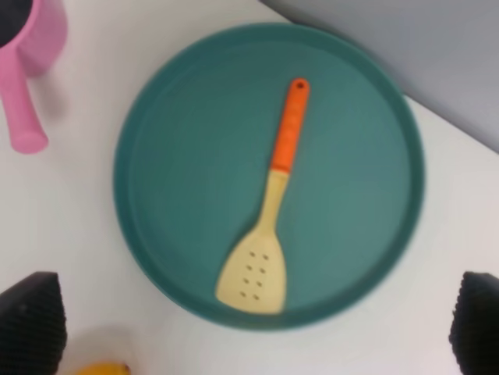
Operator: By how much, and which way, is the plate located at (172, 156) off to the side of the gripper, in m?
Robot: 0.061 m to the left, approximately.
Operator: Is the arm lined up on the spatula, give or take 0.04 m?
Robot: No
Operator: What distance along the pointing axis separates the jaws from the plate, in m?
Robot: Still 0.240 m.
